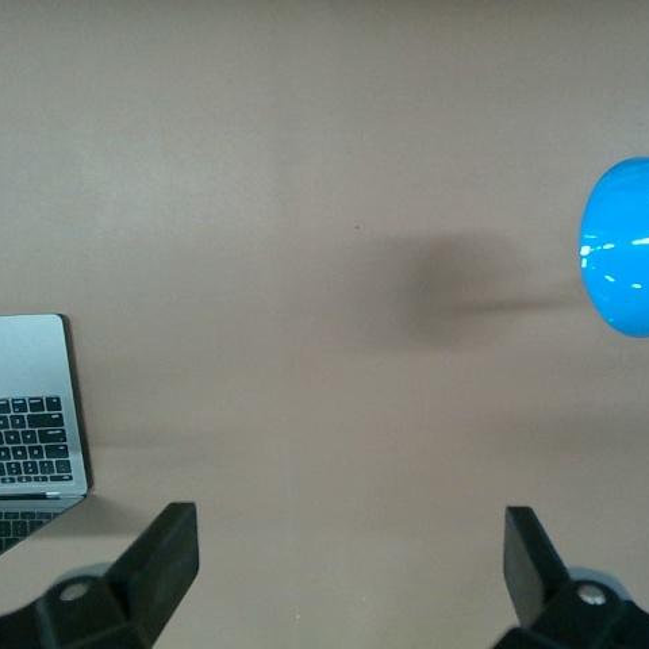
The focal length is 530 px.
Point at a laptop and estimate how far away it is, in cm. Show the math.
Pixel: (22, 463)
Edge pixels: (22, 315), (22, 538)
Apparent size = 538 − 315 = 223 px
True size ≈ 23.2 cm
Depth = focal length × true size / apparent size = 530 × 23.2 / 223 = 55.1 cm
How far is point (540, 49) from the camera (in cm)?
53.2
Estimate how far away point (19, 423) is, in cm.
58.4
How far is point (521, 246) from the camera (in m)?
0.562
